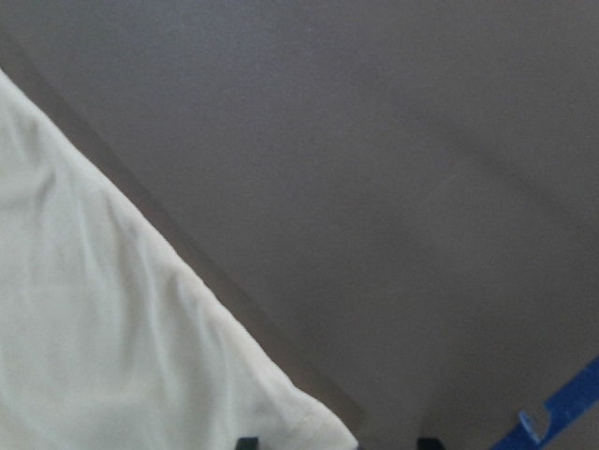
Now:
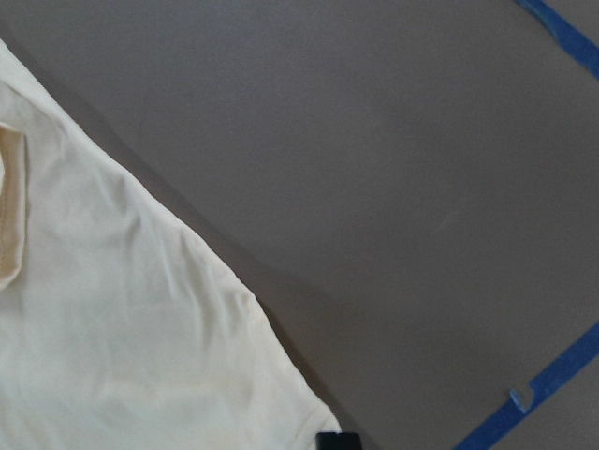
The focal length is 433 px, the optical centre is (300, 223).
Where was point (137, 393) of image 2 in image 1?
[34, 400]
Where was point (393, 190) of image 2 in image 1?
[377, 148]
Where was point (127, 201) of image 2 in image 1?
[41, 151]
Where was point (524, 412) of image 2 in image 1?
[538, 443]
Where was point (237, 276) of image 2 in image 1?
[178, 253]
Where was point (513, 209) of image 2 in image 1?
[528, 176]
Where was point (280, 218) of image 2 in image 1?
[233, 180]
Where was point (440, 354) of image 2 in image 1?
[430, 362]
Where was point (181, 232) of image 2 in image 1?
[105, 191]
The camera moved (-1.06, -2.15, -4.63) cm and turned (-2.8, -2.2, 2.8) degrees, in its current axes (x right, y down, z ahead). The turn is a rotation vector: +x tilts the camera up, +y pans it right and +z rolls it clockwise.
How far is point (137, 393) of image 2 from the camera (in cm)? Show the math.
Match in image 1: (34, 400)
Lens distortion: small
With the camera's turn undone = (34, 400) rotated by (2.8, 2.2, -2.8) degrees = (69, 384)
Parallax in x = 69 - 137 = -68 px
Pixels from centre = 69 - 300 = -231 px
Depth = (focal length * move right - pixels from centre * move ahead) / parallax = (433 * (-1.06) - (-231) * (-4.63)) / (-68) = (-458.98 - 1069.53) / (-68) = -1528.51 / (-68) = 22.5 cm
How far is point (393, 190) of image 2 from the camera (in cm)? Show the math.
Match in image 1: (377, 148)
Lens distortion: small
With the camera's turn undone = (377, 148) rotated by (2.8, 2.2, -2.8) degrees = (391, 121)
Parallax in y = 121 - 190 = -69 px
Pixels from centre = 121 - 223 = -102 px
Depth = (focal length * move down - pixels from centre * move ahead) / parallax = (433 * (-2.15) - (-102) * (-4.63)) / (-69) = (-930.95 - 472.26) / (-69) = -1403.21 / (-69) = 20.3 cm
